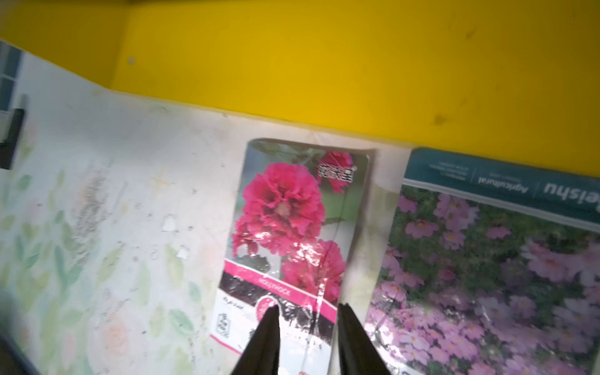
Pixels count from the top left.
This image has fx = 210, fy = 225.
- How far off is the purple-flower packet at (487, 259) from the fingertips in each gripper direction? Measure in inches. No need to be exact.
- Right 4 in, up 0 in, forward 1 in
